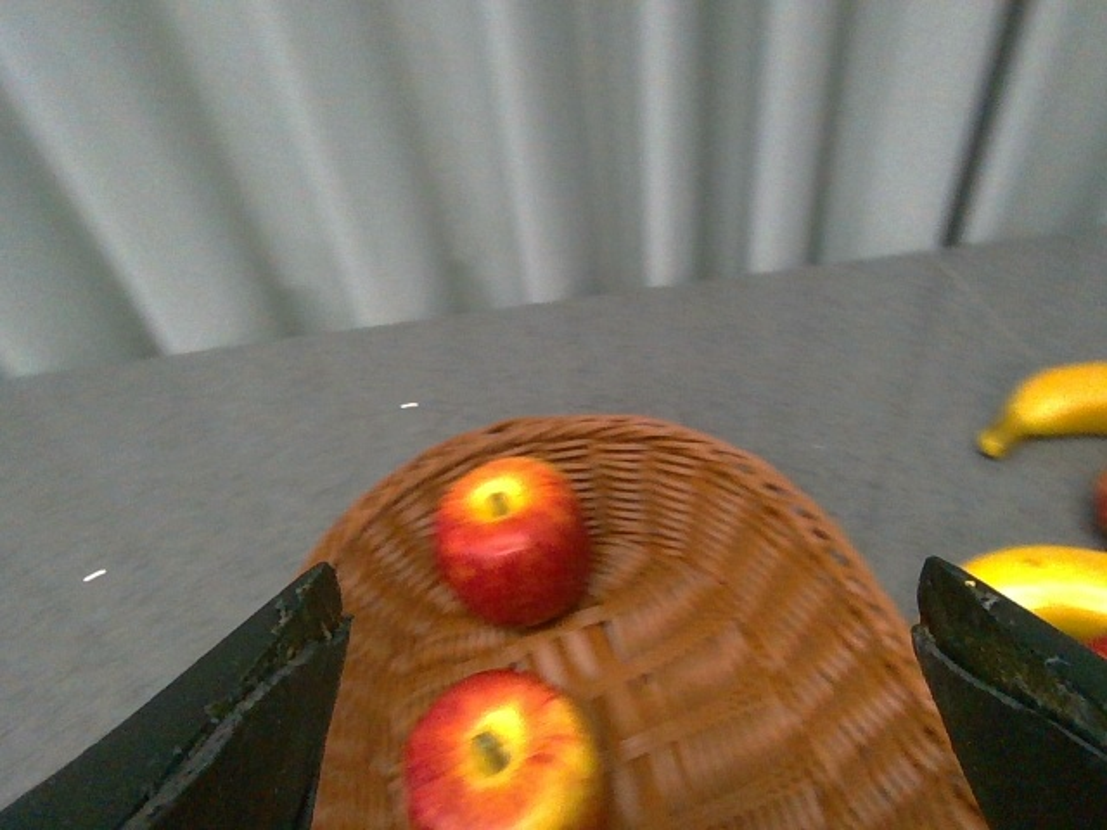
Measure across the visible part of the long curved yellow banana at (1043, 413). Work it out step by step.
Real span ≈ 3.6 cm
Endpoints: (1035, 374), (1049, 437)
Span in the image = √((1049 − 1035)² + (437 − 374)²) = 65 px
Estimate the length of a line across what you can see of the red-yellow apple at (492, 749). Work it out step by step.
Real span ≈ 6.4 cm
Endpoints: (405, 749), (597, 749)
Span in the image = 597 − 405 = 192 px
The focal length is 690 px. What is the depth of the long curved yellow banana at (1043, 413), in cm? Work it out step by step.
Distance = focal length × real span / span in the image = 690 × 3.6 / 65 = 38.2 cm
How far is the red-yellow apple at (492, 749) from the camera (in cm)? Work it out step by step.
Distance = focal length × real span / span in the image = 690 × 6.4 / 192 = 23.0 cm
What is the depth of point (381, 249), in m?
0.524
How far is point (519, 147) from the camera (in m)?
0.482
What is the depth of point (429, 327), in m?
0.557
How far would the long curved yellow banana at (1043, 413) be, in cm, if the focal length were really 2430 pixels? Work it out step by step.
Distance = focal length × real span / span in the image = 2430 × 3.6 / 65 = 134.6 cm
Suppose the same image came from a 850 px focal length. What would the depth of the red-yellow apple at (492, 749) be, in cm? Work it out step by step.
Distance = focal length × real span / span in the image = 850 × 6.4 / 192 = 28.3 cm
